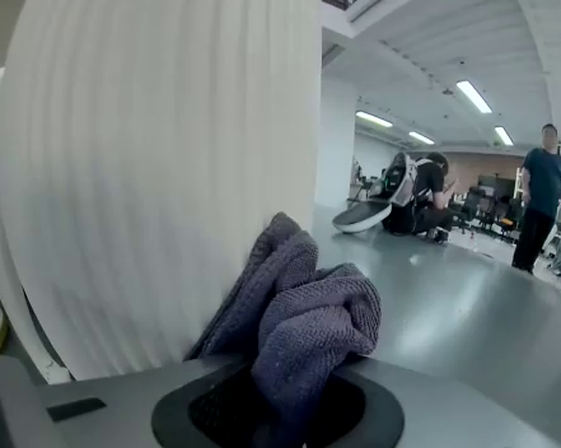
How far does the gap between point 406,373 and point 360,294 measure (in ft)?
0.134

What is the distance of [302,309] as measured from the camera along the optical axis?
3.03 inches

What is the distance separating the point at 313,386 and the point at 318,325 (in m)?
0.026

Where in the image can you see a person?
[540,194]

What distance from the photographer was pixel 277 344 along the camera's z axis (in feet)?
0.220

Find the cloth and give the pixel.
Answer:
(304,313)

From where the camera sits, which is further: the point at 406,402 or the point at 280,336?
the point at 280,336

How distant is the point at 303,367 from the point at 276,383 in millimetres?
14

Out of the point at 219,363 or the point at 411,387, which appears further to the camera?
the point at 219,363

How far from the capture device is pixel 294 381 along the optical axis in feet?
0.204

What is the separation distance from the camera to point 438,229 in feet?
3.449

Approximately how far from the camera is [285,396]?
0.200ft

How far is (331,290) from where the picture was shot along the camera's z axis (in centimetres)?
8.4

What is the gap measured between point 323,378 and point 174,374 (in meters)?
0.061

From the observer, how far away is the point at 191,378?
0.181 ft

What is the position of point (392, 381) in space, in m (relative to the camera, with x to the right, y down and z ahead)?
(0.043, 0.058, 0.051)

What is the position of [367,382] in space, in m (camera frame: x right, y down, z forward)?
(0.033, 0.058, 0.053)

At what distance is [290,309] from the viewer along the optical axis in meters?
0.077
